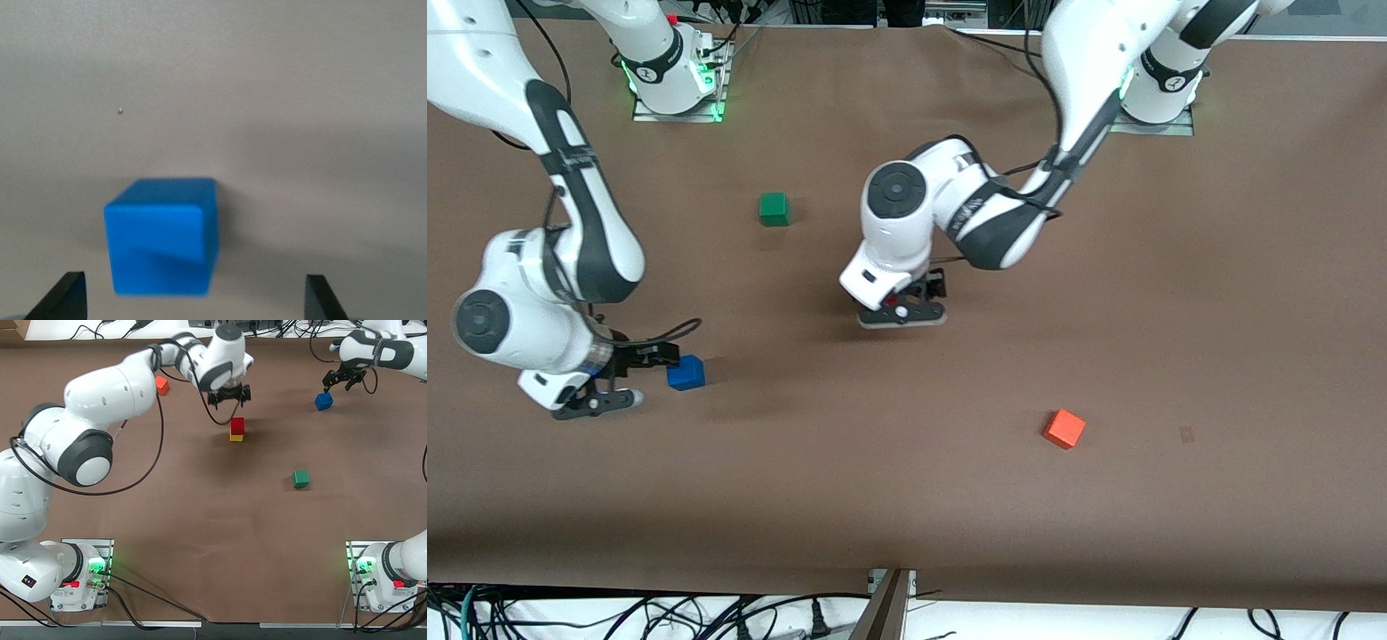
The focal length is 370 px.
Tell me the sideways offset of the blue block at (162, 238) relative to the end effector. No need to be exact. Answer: 2 centimetres to the left
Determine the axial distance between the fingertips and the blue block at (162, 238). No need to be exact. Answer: 2 centimetres
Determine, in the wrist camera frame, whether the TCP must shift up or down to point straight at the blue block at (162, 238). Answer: Up
